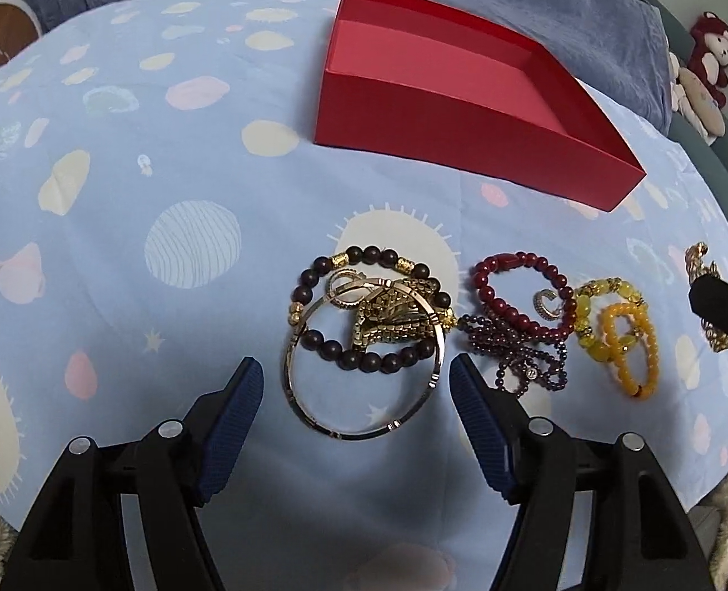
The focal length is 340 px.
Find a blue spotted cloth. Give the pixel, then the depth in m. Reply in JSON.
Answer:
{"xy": [130, 241], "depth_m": 0.131}

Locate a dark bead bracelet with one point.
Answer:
(369, 255)

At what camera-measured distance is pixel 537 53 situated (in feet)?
0.97

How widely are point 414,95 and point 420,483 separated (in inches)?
6.94

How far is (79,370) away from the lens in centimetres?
10.2

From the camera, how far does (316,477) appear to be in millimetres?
110

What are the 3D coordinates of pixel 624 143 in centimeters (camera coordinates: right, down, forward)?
(21.6, -11.8, 19.8)

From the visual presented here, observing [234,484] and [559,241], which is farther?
[559,241]

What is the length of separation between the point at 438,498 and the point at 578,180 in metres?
0.22

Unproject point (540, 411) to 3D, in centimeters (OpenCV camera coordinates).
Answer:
(8.2, 5.5, 13.8)

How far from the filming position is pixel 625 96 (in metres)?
0.74

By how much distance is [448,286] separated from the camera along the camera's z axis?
0.16m

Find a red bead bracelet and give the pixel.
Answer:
(514, 264)

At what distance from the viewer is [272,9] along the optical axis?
11.28 inches

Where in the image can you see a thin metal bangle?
(365, 431)

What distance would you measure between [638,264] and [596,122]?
13.5cm

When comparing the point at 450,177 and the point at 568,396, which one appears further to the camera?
the point at 450,177

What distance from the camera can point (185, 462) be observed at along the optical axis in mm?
65

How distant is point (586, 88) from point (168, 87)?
1.887ft

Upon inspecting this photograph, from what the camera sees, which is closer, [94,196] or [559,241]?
[94,196]

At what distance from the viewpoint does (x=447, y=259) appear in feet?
0.54
